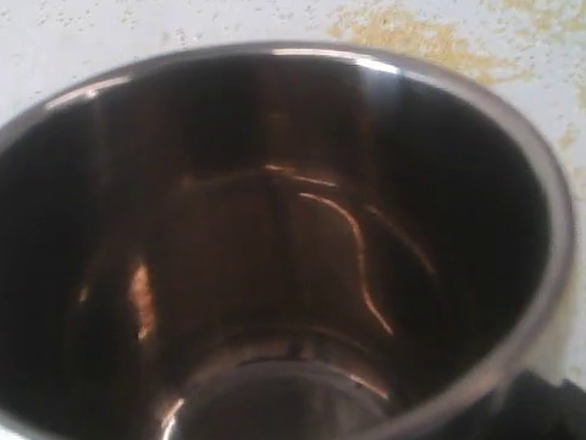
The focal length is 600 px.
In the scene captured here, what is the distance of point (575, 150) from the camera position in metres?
0.219

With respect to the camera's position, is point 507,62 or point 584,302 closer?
point 584,302

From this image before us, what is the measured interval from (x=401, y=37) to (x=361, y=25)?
0.021 metres

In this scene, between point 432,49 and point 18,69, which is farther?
point 18,69

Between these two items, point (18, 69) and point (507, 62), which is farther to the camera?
point (18, 69)

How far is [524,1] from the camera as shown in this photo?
0.852 ft

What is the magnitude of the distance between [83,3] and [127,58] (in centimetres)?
7.1

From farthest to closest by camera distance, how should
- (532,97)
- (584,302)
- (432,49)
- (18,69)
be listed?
(18,69) → (432,49) → (532,97) → (584,302)

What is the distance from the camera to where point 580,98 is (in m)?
0.228

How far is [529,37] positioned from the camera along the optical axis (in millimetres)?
250

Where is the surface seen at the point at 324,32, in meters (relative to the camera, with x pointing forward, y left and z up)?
(0.283, -0.015, 0.089)

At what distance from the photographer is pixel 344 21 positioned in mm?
283

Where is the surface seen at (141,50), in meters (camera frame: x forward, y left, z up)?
(0.318, 0.082, 0.091)

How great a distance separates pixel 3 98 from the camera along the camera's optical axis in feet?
1.081

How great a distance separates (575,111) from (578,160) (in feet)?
0.070

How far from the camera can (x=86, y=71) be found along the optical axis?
319mm

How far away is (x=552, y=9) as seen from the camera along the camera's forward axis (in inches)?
9.99

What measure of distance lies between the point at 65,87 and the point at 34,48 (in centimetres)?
5.2

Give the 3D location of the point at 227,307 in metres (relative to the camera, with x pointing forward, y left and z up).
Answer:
(0.144, 0.016, -0.021)

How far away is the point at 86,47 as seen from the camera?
0.333 m

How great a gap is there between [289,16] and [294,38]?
0.64 inches

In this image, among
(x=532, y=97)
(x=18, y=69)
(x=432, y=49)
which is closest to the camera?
(x=532, y=97)

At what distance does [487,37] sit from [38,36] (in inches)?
10.06
